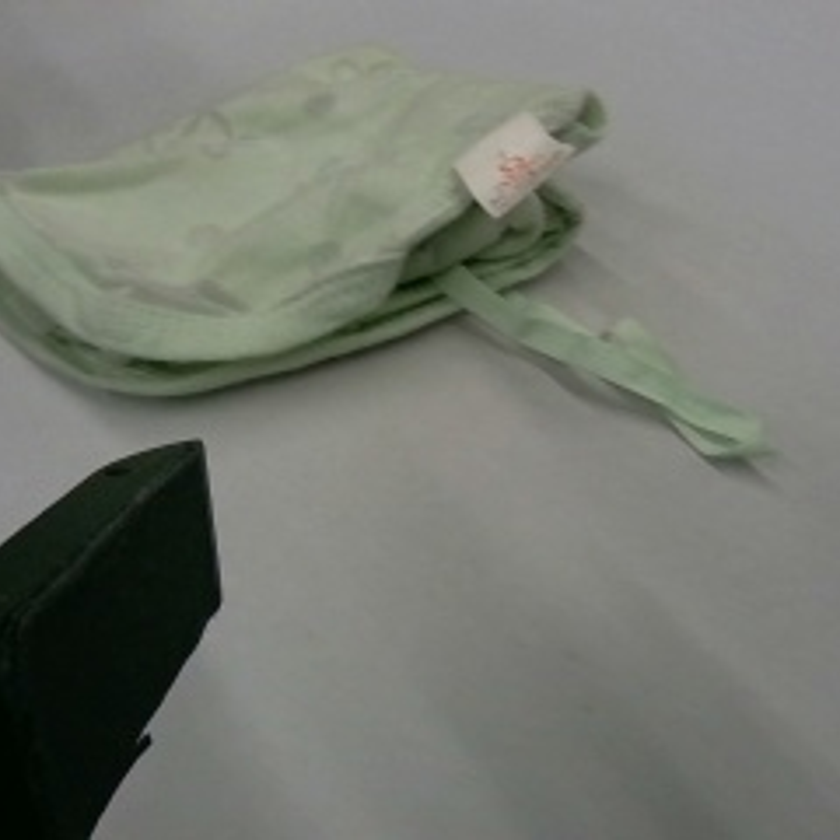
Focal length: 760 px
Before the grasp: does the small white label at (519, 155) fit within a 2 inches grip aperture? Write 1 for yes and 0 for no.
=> 1
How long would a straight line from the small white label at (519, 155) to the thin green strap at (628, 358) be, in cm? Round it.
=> 5 centimeters
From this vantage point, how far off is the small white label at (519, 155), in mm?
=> 156 millimeters
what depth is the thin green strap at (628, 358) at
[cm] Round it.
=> 17 centimeters
